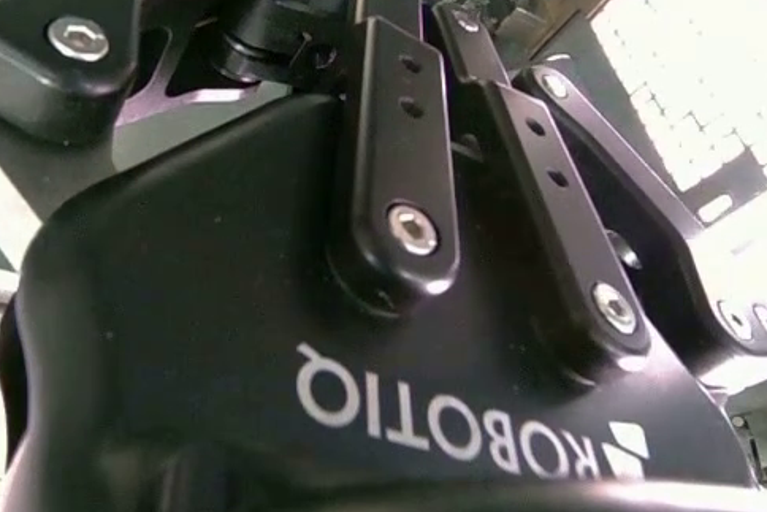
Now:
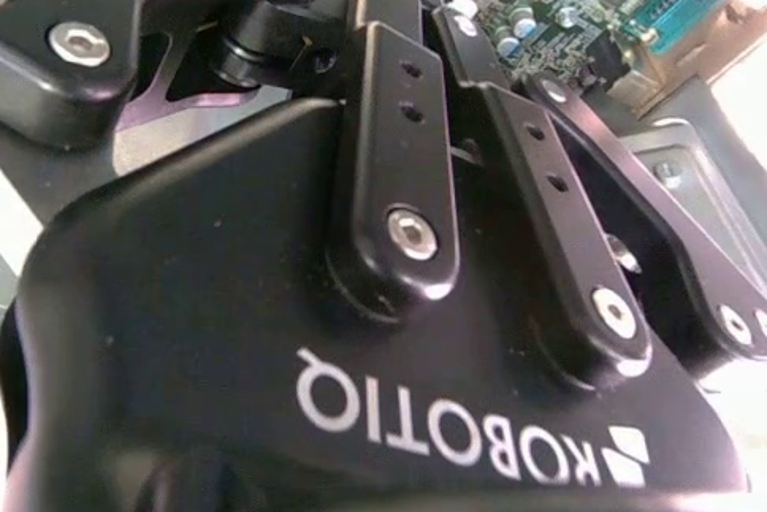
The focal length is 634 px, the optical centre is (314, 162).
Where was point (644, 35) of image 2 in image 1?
out of view
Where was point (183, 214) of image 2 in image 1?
on the gripper
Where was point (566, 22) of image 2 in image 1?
out of view
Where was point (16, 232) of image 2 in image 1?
on the gripper
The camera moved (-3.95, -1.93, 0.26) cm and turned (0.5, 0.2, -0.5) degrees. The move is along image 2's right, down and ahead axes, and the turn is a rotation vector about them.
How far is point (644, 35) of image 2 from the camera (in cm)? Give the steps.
Same point in image 1: out of view, so can't triangulate
Estimated depth ≈ 23.0 cm
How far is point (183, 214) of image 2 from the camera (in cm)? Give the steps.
Same point in image 1: it moves with the camera, so can't triangulate
Estimated depth ≈ 6.1 cm
